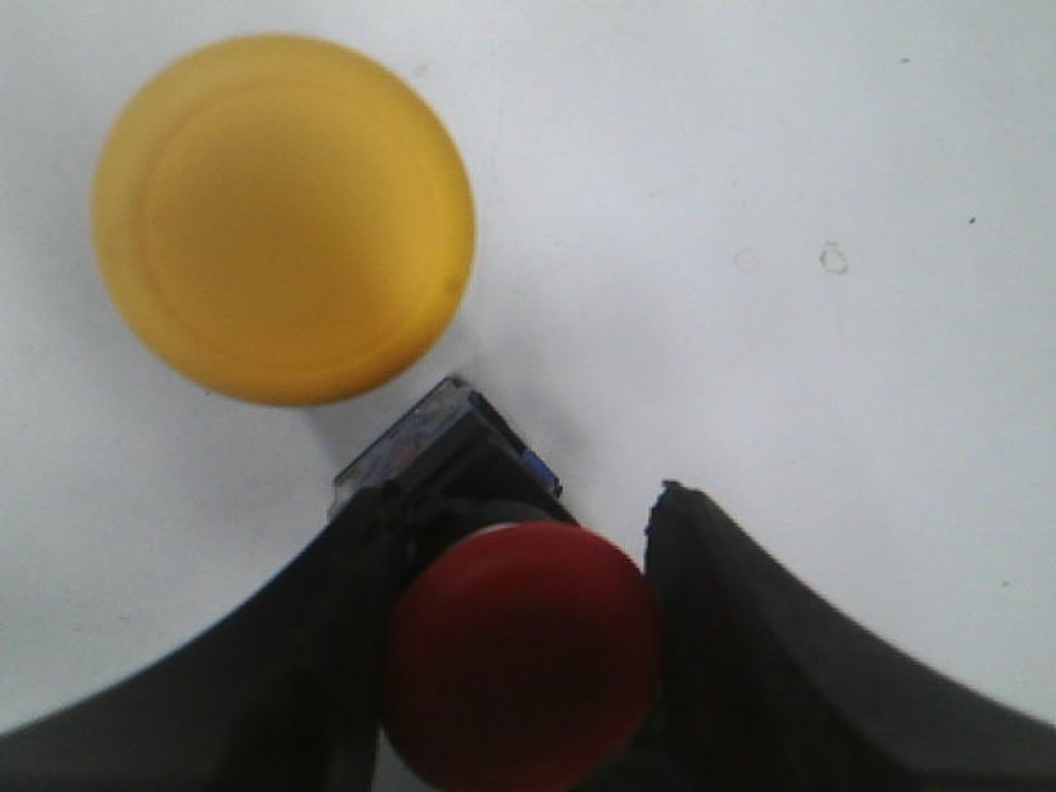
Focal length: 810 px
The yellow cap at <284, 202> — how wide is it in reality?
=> Approx. 0.038 m.
